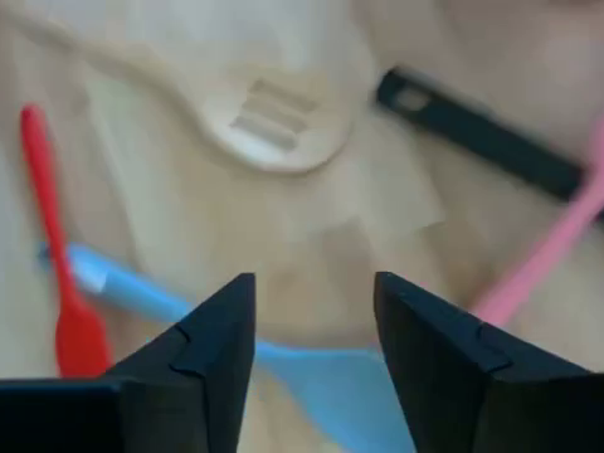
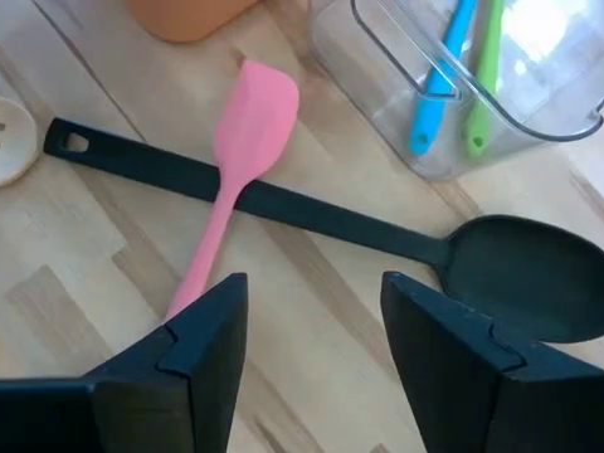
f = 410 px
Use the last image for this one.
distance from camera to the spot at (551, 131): 288mm
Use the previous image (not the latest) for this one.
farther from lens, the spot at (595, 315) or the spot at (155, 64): The spot at (155, 64)
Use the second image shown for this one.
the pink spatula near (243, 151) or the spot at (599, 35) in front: The pink spatula near (243, 151)
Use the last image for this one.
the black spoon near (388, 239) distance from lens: 246mm
